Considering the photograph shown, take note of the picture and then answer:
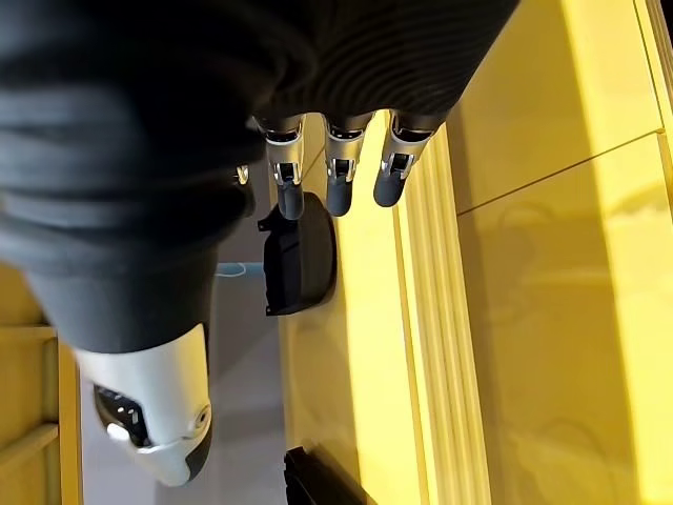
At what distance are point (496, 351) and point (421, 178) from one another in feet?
1.668

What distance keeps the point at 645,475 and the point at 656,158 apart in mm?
365

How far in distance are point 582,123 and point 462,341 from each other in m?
0.414

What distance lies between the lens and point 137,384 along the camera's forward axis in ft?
0.227

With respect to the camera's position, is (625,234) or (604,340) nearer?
(625,234)

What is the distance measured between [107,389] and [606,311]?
0.531 meters

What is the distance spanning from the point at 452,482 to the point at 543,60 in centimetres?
55.4

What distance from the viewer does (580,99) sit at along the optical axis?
1.382 ft

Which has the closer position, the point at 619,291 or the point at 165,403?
the point at 165,403

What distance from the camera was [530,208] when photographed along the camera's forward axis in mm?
501

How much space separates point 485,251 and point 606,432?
11.95 inches

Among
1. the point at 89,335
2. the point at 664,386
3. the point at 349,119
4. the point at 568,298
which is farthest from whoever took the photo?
the point at 568,298

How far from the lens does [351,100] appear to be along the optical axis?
0.267 feet

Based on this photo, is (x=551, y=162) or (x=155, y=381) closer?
(x=155, y=381)

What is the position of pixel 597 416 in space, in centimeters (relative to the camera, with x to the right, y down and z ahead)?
(36.2, 19.2, 43.0)

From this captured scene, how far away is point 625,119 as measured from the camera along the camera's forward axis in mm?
378

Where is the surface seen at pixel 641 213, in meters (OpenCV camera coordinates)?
(0.363, -0.064, 0.371)

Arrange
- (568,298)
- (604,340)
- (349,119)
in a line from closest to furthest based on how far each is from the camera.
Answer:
1. (349,119)
2. (604,340)
3. (568,298)

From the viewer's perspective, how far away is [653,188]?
35.9 centimetres

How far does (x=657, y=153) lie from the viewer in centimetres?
35.3

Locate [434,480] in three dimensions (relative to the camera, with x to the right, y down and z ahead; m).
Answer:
(0.060, 0.111, 0.175)

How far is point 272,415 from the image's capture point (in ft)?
2.729

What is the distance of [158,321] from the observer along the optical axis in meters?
0.063
